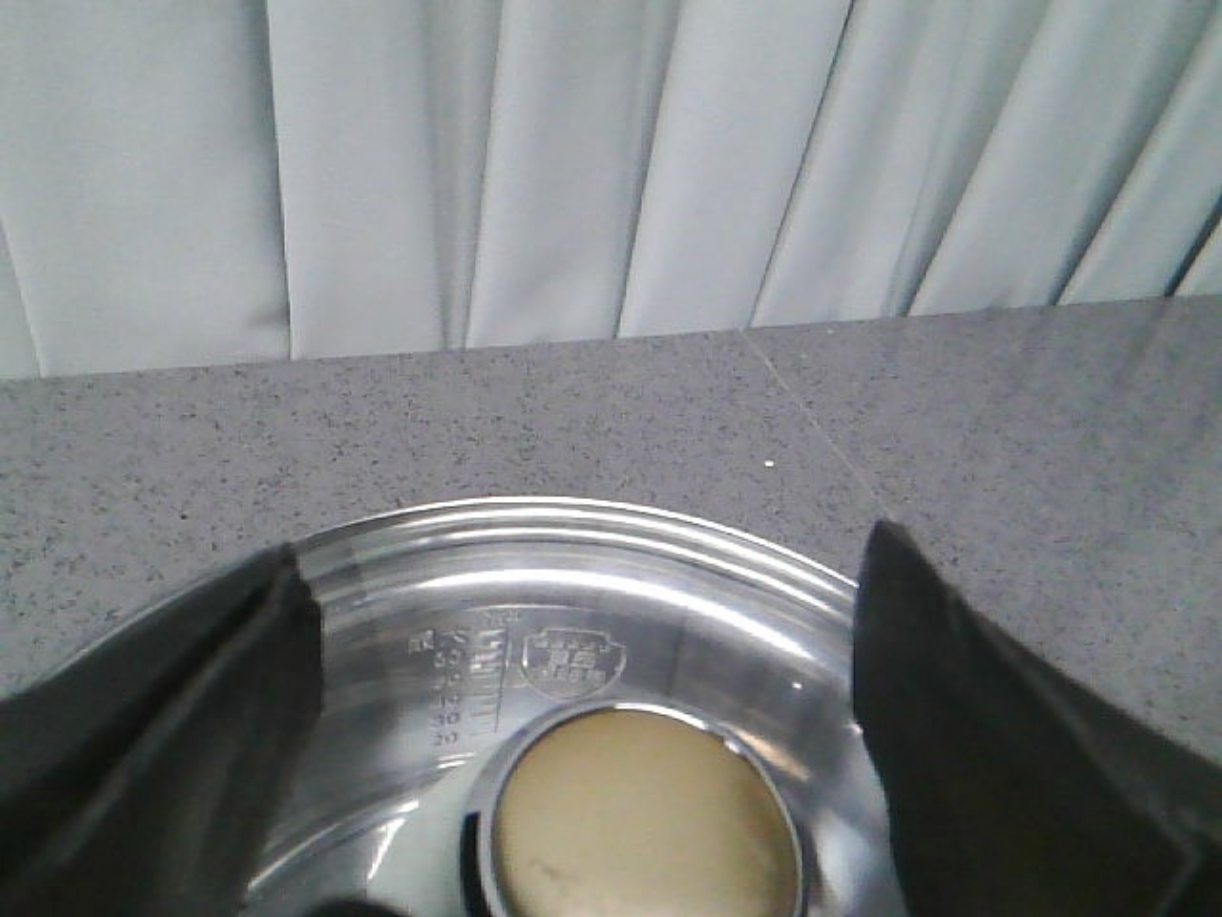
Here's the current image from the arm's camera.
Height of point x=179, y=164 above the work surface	0.112m
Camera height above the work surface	0.300m
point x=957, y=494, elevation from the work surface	0.000m
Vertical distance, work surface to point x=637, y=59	0.164m
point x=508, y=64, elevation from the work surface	0.162m
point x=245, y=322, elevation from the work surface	0.026m
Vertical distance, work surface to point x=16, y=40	0.163m
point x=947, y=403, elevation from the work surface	0.000m
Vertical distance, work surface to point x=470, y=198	0.090m
